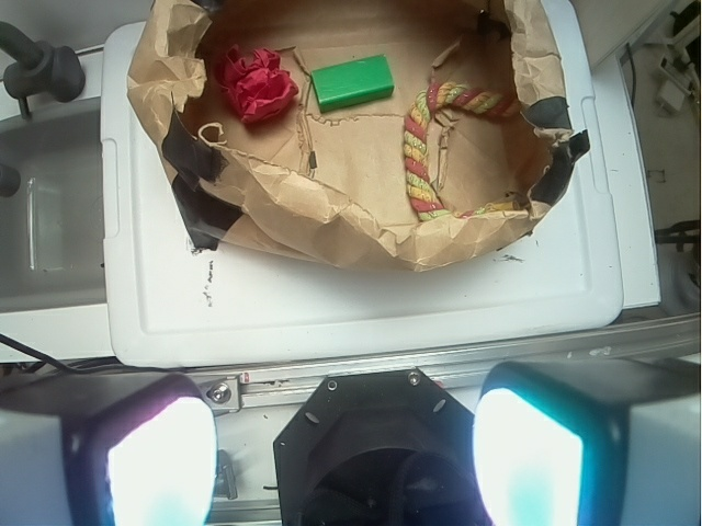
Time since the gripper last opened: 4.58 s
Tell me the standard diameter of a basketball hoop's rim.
A standard basketball rim is 18 inches, or about 46 centimetres, in diameter.
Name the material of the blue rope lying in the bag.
The rope is red and yellow, not blue.
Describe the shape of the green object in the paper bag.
It is a rectangular block.
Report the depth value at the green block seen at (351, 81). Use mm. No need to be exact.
approx. 283 mm
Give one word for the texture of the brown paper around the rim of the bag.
Crinkled
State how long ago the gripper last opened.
The gripper last opened 4.58 seconds ago.
